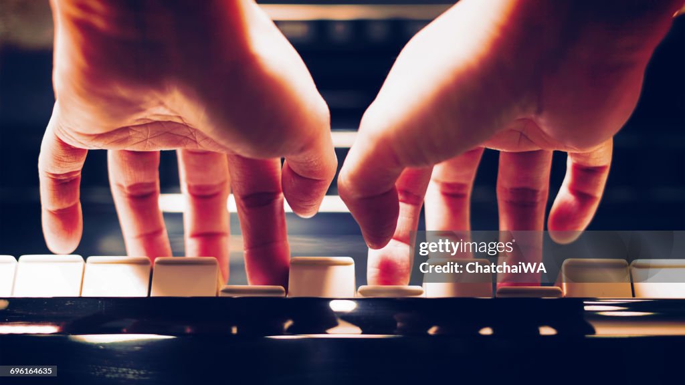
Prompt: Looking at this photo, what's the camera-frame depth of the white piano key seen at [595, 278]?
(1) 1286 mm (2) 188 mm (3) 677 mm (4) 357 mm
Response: 2

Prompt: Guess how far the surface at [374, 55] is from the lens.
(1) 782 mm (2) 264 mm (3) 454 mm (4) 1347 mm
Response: 2

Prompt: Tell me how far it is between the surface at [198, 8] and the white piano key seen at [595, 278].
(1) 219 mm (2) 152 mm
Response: 2

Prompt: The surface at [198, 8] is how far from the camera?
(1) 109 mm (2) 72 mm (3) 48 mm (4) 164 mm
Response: 4

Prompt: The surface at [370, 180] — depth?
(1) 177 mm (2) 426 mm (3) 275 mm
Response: 1

